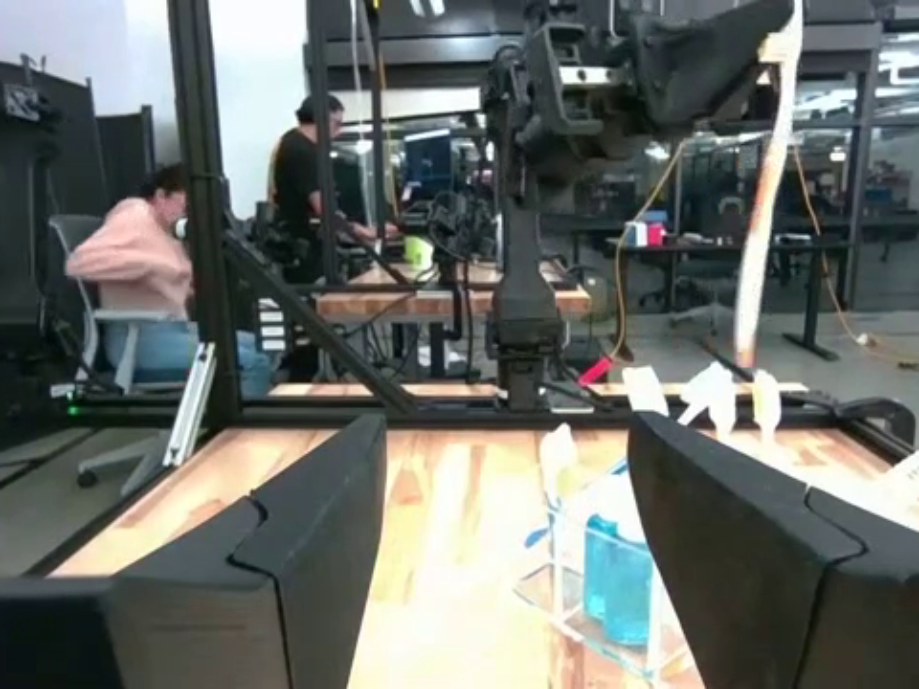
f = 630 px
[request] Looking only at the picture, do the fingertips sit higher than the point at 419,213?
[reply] no
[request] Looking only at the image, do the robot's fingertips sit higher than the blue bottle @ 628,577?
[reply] yes
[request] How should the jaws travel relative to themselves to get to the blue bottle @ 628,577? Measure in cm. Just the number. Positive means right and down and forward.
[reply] 8.9, 20.6, 20.3
